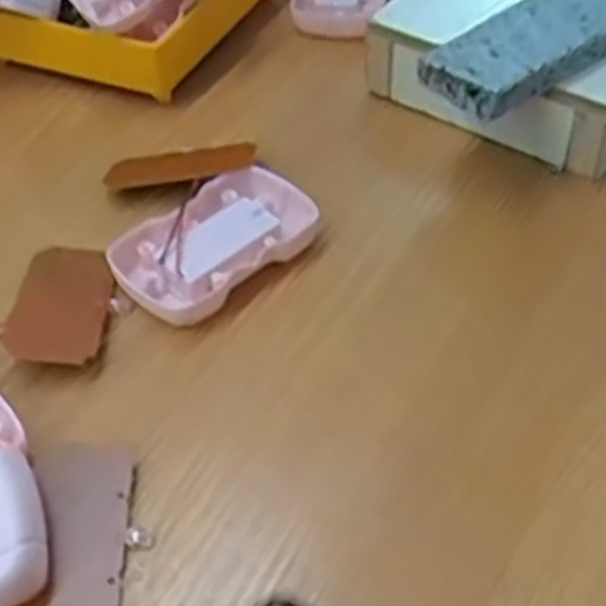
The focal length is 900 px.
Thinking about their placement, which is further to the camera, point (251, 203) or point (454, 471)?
point (251, 203)

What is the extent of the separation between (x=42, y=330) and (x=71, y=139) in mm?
151

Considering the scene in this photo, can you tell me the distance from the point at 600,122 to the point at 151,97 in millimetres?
232

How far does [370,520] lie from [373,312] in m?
0.094

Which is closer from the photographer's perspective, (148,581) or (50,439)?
(148,581)

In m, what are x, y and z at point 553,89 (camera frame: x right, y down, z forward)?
(0.114, -0.097, 0.408)

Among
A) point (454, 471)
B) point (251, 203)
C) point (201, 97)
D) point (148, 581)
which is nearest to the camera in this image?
point (148, 581)

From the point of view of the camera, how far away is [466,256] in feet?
1.325

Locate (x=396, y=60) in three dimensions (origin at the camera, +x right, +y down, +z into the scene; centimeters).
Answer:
(4.7, -12.4, 45.5)

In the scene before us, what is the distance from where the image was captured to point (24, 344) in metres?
0.354

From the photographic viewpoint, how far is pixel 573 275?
0.397 m

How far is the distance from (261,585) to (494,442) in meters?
0.103

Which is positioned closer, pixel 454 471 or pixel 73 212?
pixel 454 471

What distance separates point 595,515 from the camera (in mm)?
314

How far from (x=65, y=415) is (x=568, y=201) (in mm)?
249

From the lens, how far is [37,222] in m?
0.423

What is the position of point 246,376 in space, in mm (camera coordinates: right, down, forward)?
(-22, 29, 359)

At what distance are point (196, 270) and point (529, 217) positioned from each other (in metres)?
0.160

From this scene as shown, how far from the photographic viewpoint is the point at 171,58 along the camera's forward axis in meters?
0.466

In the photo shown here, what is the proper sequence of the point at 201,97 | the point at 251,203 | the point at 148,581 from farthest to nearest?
the point at 201,97 → the point at 251,203 → the point at 148,581

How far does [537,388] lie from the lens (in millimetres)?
357

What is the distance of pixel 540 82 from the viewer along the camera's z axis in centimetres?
39.5

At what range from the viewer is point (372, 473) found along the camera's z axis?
0.331 metres
